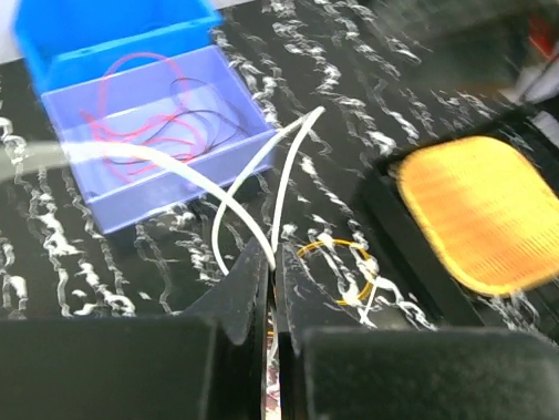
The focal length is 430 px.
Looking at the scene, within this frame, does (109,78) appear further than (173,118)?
No

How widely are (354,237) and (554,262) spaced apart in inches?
9.15

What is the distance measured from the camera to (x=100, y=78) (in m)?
0.529

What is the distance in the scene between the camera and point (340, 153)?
606mm

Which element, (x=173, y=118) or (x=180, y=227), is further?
(x=173, y=118)

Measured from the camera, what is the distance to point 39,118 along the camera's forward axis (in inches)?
22.47

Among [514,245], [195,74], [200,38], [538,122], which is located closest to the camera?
[514,245]

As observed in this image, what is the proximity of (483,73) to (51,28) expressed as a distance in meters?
0.570

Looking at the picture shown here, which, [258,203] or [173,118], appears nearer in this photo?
[258,203]

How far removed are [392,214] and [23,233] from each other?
424 millimetres

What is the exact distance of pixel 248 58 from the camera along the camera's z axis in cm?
67.6

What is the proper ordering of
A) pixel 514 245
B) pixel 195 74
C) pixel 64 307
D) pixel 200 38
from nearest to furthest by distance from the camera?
1. pixel 64 307
2. pixel 514 245
3. pixel 200 38
4. pixel 195 74

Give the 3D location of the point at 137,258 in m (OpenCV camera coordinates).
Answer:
(-0.162, 0.056, 0.496)

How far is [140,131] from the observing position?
1.883 ft

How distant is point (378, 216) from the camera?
1.744 feet

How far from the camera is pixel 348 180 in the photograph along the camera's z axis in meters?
0.587

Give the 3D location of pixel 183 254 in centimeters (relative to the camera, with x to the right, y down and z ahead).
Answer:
(-11.2, 5.1, 50.5)

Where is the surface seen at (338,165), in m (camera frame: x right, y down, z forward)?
(0.081, -0.061, 0.596)

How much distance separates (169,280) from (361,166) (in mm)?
297

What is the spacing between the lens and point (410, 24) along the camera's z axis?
8.28 inches

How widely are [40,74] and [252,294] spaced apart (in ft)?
1.850

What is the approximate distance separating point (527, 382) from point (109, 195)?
458mm

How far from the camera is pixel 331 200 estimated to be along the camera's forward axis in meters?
0.567
